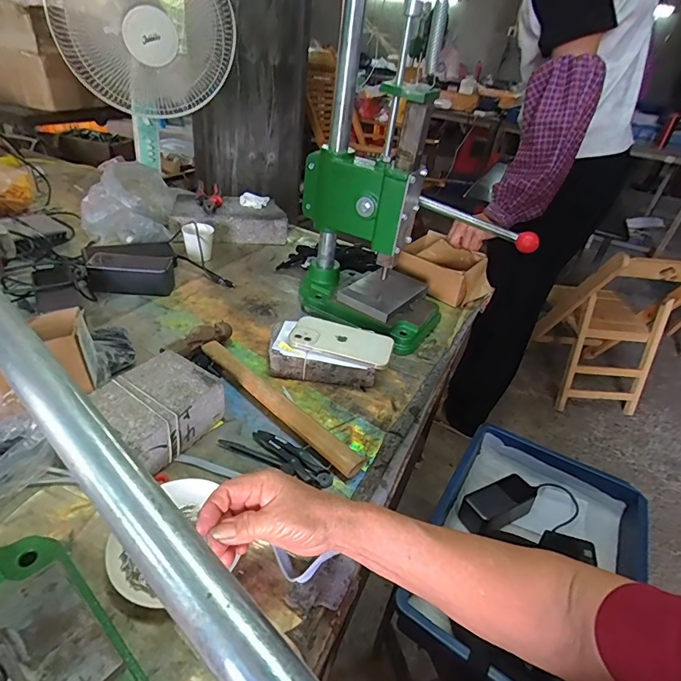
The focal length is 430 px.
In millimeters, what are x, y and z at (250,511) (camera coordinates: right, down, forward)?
(-72, 137, 343)

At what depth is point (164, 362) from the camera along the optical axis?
20.56 inches

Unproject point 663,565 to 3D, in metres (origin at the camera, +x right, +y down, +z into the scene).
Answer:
(0.777, 0.542, 1.030)

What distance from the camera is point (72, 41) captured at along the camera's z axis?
101.9cm

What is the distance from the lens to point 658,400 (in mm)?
1490

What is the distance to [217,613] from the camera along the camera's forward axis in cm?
10.3

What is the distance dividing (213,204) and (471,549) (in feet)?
2.74

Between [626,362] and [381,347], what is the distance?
151.7 centimetres

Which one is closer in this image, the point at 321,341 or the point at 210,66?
the point at 321,341

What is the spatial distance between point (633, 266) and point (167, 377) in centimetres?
119.9

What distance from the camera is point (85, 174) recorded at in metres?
1.24

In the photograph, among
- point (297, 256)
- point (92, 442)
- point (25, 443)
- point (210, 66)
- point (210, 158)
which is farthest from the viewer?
point (210, 158)

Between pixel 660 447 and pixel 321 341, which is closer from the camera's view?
pixel 321 341

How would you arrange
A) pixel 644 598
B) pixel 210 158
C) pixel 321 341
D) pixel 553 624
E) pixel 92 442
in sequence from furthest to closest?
pixel 210 158 → pixel 321 341 → pixel 553 624 → pixel 644 598 → pixel 92 442

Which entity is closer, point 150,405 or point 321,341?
point 150,405

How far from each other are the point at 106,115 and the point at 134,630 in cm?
176.0

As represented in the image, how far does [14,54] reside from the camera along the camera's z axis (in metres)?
1.28

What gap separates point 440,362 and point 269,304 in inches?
12.44

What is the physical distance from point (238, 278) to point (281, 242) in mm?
196

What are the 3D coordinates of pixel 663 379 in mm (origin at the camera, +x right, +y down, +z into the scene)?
(1189, 144, 1579)

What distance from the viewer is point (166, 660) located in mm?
335

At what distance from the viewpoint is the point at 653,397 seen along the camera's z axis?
4.932 ft

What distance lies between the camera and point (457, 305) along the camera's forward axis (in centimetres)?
84.3
